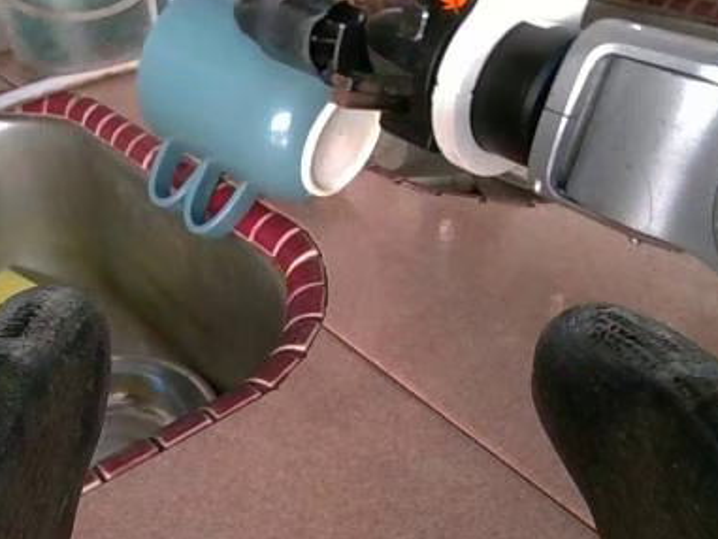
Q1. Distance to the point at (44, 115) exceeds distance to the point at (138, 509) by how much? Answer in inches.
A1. 10.0 inches

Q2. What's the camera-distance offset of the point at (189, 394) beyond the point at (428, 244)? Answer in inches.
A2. 4.0 inches

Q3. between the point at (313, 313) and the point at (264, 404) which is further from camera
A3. the point at (313, 313)

